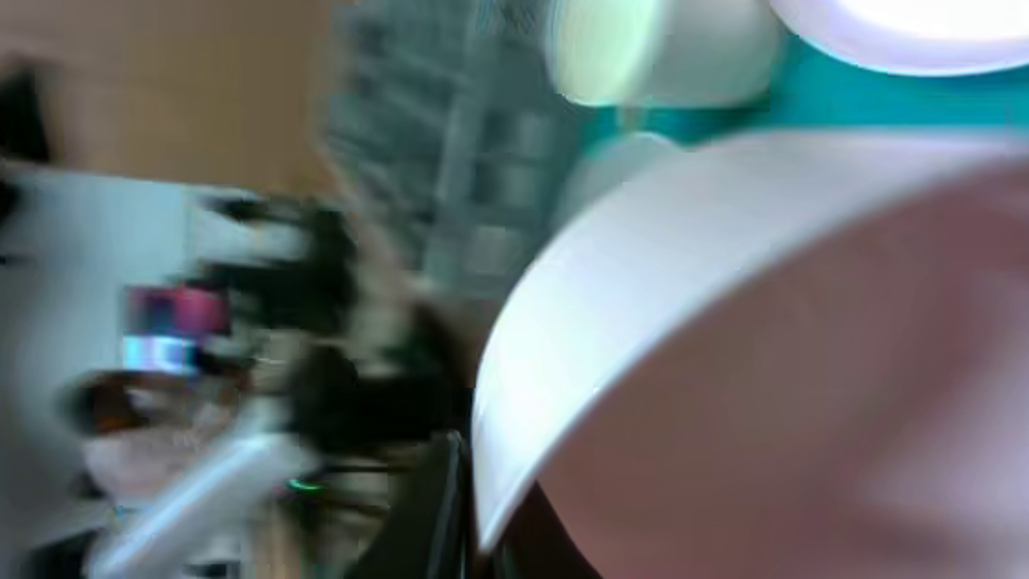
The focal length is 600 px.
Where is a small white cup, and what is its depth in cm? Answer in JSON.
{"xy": [666, 28], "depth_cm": 22.6}
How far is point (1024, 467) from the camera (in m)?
0.120
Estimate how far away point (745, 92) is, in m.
0.265
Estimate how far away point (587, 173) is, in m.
0.381
